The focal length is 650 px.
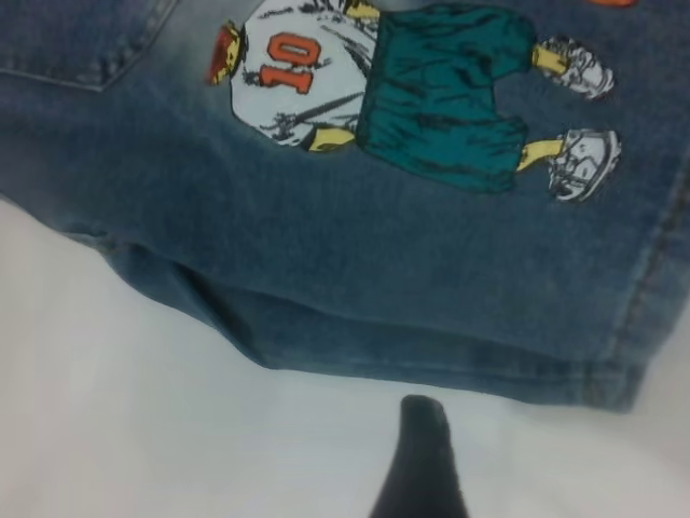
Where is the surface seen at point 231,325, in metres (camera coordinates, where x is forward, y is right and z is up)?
(0.291, -0.048, -0.027)

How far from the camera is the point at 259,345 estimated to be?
0.29 meters

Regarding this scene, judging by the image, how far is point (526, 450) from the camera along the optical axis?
249 mm

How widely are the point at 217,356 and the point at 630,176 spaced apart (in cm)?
18.5

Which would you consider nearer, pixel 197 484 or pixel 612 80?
pixel 612 80

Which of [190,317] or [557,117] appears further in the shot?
[190,317]

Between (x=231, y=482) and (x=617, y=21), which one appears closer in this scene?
(x=617, y=21)

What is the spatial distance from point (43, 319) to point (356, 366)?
206 mm

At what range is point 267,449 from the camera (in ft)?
0.94

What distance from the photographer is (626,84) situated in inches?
8.40

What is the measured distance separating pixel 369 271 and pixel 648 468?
0.402 ft

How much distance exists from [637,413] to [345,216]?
12.8 cm

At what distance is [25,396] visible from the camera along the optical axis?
381 millimetres

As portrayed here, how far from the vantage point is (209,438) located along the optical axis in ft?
0.97

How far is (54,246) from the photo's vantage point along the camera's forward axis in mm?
375

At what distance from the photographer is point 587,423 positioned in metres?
0.24

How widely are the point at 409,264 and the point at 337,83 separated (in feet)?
0.23

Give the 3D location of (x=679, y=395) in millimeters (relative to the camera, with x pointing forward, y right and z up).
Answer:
(236, 121, -47)

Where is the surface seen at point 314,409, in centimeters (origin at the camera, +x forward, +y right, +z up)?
(28.2, -1.1, -6.2)

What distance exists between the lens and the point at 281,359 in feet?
0.93

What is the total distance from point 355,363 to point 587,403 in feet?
0.29
